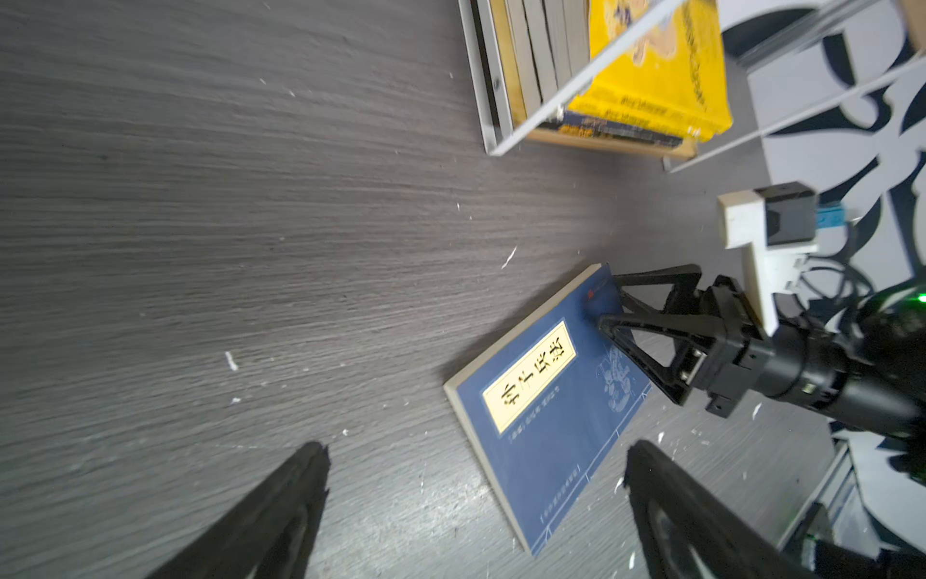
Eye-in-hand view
### Am I right that the yellow label seen at <528, 377> is wider than 2 centimeters? Return a boolean.
true

